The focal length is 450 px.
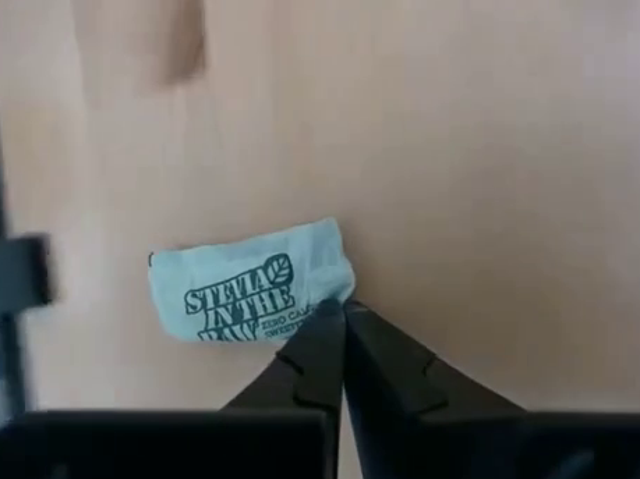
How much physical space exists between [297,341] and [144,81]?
0.080 metres

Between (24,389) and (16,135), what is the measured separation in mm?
81

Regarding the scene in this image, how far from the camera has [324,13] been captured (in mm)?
101

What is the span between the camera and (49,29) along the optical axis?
0.415ft

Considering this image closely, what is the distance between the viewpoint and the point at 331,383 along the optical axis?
0.065 metres

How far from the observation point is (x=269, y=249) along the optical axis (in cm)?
10.5

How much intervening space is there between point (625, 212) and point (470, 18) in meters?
0.047

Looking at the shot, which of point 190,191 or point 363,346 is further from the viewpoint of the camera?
point 190,191

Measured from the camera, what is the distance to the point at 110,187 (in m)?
0.121

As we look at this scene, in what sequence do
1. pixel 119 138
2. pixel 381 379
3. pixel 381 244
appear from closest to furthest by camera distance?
pixel 381 379
pixel 381 244
pixel 119 138

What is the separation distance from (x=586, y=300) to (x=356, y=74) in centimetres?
6.3

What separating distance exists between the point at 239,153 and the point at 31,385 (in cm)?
10.5

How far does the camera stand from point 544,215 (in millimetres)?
87

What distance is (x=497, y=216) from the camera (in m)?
0.090

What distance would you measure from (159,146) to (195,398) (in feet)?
0.223

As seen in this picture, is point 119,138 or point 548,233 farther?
point 119,138

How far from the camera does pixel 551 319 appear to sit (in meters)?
0.088

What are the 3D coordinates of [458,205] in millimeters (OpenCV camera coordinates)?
(28, -7, 94)

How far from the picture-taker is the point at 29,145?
0.130 meters

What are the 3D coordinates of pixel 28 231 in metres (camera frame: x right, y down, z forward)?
(-0.089, -0.002, 0.132)

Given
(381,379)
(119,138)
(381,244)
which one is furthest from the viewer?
(119,138)

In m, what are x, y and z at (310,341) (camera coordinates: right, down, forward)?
(-0.002, 0.018, 0.080)

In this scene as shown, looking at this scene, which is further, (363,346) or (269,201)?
(269,201)
